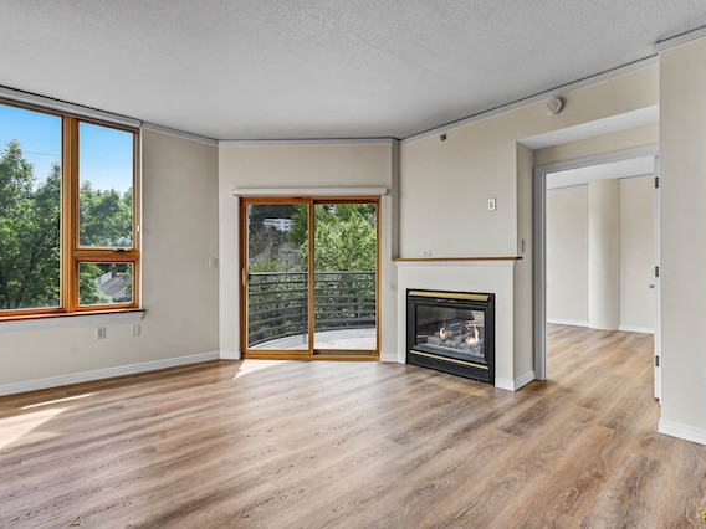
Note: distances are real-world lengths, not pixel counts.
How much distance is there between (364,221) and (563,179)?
3.76 m

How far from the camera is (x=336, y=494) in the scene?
188cm

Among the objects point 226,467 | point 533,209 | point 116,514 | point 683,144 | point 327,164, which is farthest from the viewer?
point 327,164

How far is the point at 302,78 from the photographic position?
3.04 metres

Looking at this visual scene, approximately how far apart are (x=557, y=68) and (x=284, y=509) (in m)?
3.46

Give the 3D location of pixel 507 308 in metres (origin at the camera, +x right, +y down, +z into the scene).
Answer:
(1.43, 0.41, 3.60)

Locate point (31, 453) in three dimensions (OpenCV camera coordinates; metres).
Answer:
(-1.95, 1.15, 2.23)

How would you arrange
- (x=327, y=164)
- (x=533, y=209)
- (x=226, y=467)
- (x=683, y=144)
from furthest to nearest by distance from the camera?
(x=327, y=164)
(x=533, y=209)
(x=683, y=144)
(x=226, y=467)

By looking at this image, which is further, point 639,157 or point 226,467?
point 639,157

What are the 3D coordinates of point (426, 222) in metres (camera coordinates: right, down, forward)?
(0.82, -0.47, 4.31)

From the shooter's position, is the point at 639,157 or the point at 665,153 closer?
the point at 665,153

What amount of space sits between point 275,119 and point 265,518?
11.3ft

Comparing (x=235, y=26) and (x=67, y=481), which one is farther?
(x=235, y=26)

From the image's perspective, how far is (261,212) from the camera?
4634 mm

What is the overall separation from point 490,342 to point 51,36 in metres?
4.16

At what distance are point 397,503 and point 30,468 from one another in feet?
6.68

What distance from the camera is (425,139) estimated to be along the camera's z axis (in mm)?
4321

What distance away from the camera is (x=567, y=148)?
3.61 metres

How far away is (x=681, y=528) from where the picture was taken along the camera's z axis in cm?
169

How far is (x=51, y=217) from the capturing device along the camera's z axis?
3461 mm

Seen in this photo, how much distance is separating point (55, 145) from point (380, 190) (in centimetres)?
328

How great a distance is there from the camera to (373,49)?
2646mm

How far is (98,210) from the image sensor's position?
12.2ft
